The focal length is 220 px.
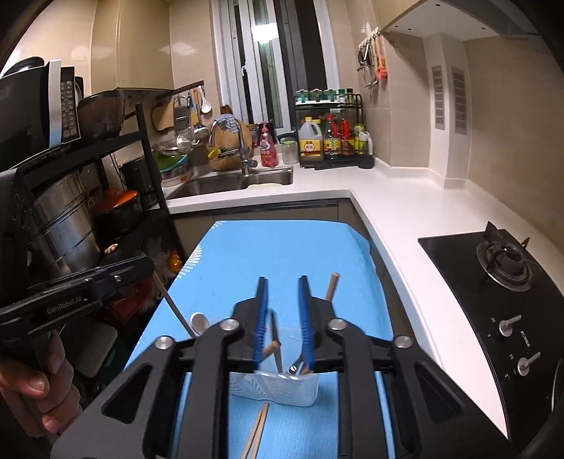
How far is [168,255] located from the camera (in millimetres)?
1007

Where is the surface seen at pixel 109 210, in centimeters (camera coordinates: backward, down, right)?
(-61.4, -7.7, -64.0)

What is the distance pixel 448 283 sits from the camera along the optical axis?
33.3 centimetres

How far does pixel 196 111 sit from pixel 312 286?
1320 mm

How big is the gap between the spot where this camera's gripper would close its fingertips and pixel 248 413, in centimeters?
27.2

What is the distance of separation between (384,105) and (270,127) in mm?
714

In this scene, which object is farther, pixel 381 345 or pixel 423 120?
pixel 423 120

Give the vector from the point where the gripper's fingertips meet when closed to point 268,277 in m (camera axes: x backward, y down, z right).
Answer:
(-0.383, 0.075, -0.033)

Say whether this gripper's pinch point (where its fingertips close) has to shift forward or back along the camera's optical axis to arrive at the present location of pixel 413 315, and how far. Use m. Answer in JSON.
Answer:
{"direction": "forward", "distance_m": 0.186}

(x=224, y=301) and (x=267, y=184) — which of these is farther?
(x=267, y=184)

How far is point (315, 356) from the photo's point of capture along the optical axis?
0.07 meters

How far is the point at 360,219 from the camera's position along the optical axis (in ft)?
2.47

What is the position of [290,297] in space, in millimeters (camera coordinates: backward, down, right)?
(-451, 144, 20)

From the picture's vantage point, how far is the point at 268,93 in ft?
4.04

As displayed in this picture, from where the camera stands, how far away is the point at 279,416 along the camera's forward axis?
0.23 metres

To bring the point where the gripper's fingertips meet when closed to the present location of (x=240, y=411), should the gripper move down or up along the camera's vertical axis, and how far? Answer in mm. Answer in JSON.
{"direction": "down", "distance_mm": 242}

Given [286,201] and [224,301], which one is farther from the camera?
[286,201]

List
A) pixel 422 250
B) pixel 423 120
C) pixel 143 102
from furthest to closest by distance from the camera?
pixel 143 102 > pixel 423 120 > pixel 422 250

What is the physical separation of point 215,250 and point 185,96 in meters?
1.17

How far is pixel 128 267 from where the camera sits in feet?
0.45

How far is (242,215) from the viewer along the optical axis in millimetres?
909

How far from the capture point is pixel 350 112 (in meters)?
1.11

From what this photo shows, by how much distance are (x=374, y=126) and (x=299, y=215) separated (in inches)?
25.12

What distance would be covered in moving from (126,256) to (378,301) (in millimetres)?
782

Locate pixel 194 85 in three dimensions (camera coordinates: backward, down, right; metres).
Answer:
(-1.099, -0.955, -0.571)

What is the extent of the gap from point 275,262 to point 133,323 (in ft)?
2.16

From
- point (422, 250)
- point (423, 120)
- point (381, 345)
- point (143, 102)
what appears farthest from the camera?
point (143, 102)
